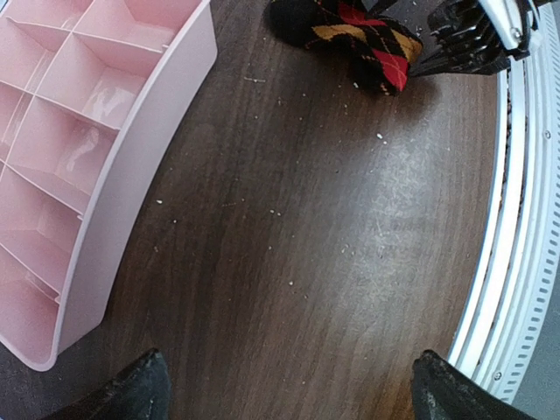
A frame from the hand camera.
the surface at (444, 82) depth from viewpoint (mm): 241
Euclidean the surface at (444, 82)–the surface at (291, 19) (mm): 160
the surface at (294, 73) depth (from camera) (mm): 235
